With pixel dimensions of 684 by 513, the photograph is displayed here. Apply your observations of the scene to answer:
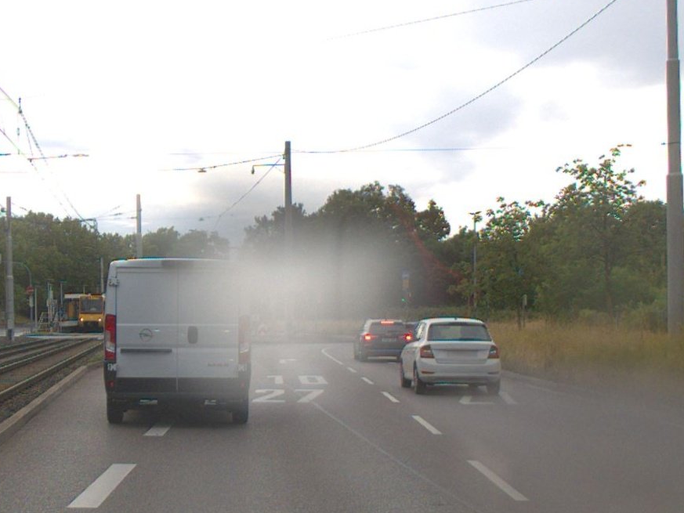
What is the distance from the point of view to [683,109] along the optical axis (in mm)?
36553

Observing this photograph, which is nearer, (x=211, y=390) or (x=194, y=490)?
(x=194, y=490)

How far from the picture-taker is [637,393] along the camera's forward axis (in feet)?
73.0

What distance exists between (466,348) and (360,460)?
12.1 m

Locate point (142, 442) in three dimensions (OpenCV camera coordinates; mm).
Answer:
(-2205, 1966, 13808)

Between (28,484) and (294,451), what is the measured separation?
3.61 metres

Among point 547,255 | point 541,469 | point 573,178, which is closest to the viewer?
point 541,469

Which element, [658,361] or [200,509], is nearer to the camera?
[200,509]

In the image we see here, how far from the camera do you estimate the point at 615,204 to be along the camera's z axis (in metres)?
42.3

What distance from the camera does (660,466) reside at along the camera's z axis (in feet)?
41.2

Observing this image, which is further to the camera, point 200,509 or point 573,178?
point 573,178

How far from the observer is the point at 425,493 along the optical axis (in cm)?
1023

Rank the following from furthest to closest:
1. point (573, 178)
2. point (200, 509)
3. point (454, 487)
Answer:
point (573, 178)
point (454, 487)
point (200, 509)

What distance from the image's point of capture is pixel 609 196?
134 ft

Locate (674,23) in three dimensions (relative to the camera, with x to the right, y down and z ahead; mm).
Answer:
(9331, -6256, 37406)

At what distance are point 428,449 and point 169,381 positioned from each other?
4290 mm

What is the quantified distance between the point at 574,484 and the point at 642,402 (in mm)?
10200

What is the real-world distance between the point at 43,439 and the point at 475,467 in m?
4.95

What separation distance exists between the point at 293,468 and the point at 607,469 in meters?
2.97

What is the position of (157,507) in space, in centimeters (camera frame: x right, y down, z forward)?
(-136, 178, 927)

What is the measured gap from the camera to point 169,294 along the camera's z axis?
1649cm

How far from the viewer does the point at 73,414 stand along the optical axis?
1736cm

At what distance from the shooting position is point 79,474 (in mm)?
11219
